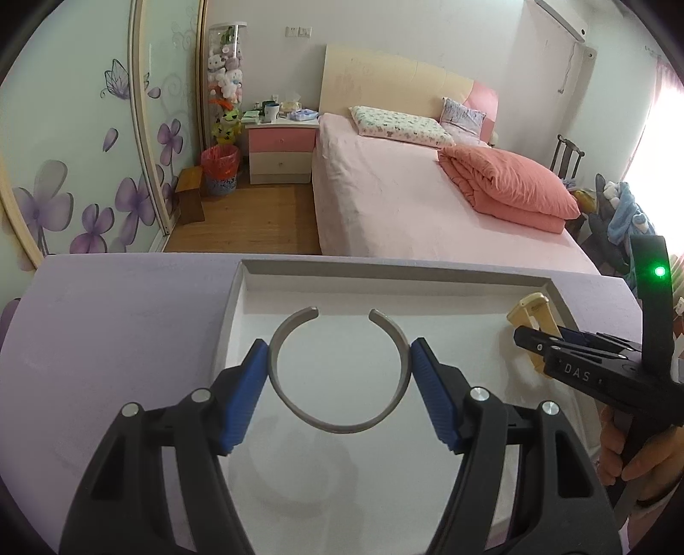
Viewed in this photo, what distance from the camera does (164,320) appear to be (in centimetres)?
17.7

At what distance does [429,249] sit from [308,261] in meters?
0.664

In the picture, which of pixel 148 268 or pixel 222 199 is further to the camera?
pixel 222 199

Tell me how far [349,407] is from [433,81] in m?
2.177

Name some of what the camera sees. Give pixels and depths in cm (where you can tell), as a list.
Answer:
- grey open bangle [338,372]
- tray [428,273]: 21.7 cm

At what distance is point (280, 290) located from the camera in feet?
0.663

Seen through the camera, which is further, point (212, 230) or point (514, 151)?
point (514, 151)

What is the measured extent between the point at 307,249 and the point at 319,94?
1202mm

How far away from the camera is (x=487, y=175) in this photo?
924 millimetres

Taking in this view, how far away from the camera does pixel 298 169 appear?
5.444ft

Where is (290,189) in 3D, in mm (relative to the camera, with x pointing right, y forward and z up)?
(-343, 1695, 611)

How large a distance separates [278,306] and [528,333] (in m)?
0.217

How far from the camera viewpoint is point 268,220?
144.9 cm

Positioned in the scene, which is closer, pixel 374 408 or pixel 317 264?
pixel 374 408

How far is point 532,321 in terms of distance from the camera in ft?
0.682

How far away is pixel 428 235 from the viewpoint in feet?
2.738

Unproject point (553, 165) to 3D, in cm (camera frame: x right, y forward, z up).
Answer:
(201.2, 169.9, 107.8)

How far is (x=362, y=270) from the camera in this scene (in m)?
0.207
